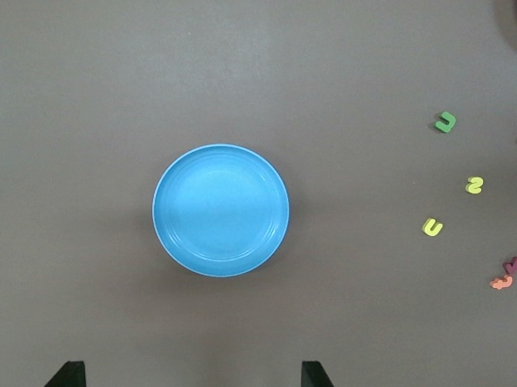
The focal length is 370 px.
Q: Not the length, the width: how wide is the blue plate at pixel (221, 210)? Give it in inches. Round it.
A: Approximately 8 in.
